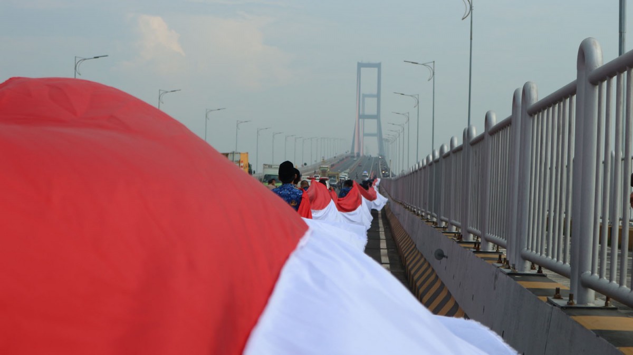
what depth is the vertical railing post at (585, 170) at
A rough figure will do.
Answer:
5.0 m
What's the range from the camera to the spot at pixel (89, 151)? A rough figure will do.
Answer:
3.7 m
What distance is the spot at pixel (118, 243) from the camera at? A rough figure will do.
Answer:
3.6 m
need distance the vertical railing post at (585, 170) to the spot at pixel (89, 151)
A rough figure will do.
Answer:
2.1 m
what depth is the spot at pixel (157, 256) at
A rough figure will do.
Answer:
3.7 m
